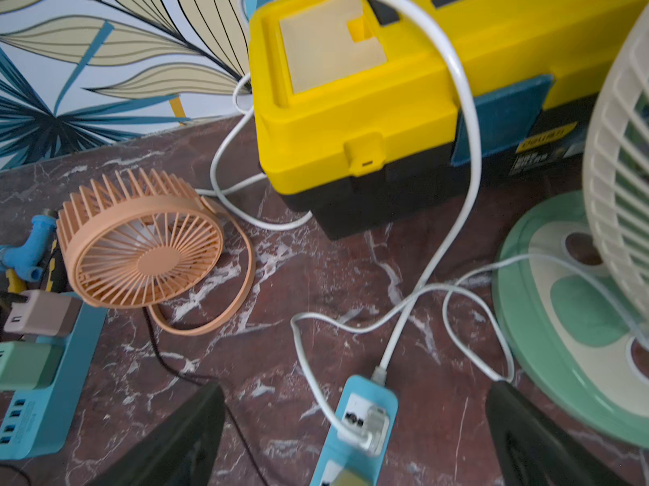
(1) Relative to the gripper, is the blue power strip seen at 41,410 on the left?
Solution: yes
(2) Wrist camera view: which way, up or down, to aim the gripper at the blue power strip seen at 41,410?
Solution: To point right at the blue power strip seen at 41,410, the image-frame shift for the gripper is down.
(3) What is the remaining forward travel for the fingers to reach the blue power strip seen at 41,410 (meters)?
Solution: To be level with the blue power strip seen at 41,410, the gripper must still advance 0.115 m.
